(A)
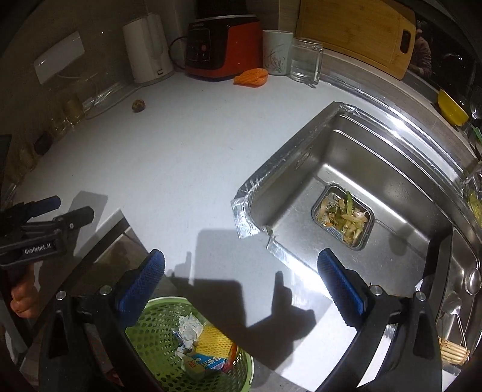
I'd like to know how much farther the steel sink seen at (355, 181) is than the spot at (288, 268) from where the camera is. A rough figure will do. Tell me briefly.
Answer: I'd say 28cm.
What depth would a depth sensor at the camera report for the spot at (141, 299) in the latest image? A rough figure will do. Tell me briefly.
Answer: That's 7cm.
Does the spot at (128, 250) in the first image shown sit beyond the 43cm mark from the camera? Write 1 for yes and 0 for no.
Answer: 0
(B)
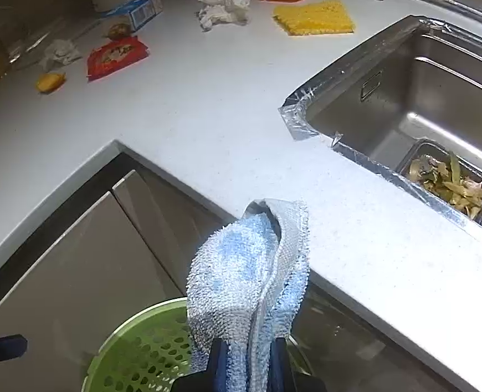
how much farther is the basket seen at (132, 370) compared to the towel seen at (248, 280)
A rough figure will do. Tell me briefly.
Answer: It's 24cm farther away.
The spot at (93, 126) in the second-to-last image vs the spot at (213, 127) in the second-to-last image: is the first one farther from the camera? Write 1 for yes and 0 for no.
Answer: 1
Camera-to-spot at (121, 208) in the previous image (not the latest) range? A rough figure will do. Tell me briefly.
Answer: Depth: 22cm.
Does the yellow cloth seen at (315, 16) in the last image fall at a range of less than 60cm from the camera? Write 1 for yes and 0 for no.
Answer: 1
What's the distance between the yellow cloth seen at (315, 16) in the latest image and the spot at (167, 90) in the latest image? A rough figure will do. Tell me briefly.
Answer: Around 23cm, point to point.
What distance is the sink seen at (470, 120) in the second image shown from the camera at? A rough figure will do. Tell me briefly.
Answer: Its depth is about 48cm.
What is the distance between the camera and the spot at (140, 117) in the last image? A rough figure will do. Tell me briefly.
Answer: 33cm from the camera.
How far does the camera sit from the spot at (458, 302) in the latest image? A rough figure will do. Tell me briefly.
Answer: I'd say 17cm.
